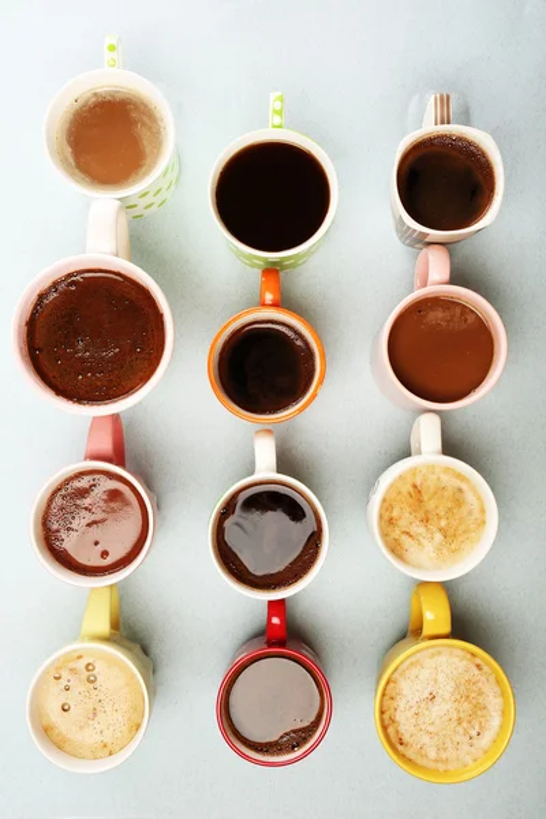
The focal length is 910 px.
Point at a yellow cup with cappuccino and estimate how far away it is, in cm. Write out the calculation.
Pixel: (441, 698)
Opposite edges: (419, 583), (459, 781)
Span in the image = sqrt((459 - 419)^2 + (781 - 583)^2) = 202 px
Physical span: about 13.6 cm
Depth = focal length * physical span / span in the image = 910 * 13.6 / 202 = 61.3 cm
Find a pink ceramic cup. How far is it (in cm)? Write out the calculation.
Pixel: (427, 288)
Opposite edges: (421, 411), (447, 249)
Span in the image = sqrt((447 - 421)^2 + (411 - 249)^2) = 164 px
Physical span: about 10.6 cm
Depth = focal length * physical span / span in the image = 910 * 10.6 / 164 = 58.8 cm
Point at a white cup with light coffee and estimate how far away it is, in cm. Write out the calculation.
Pixel: (92, 694)
Opposite edges: (74, 771), (116, 586)
Span in the image = sqrt((116 - 74)^2 + (771 - 586)^2) = 190 px
Physical span: about 12.8 cm
Depth = focal length * physical span / span in the image = 910 * 12.8 / 190 = 61.3 cm
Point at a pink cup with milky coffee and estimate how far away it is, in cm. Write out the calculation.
Pixel: (438, 341)
Opposite edges: (430, 410), (447, 249)
Span in the image = sqrt((447 - 430)^2 + (410 - 249)^2) = 162 px
Physical span: about 10.5 cm
Depth = focal length * physical span / span in the image = 910 * 10.5 / 162 = 59.0 cm
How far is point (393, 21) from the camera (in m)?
0.63
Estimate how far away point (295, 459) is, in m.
0.64
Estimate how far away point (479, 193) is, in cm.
59.8
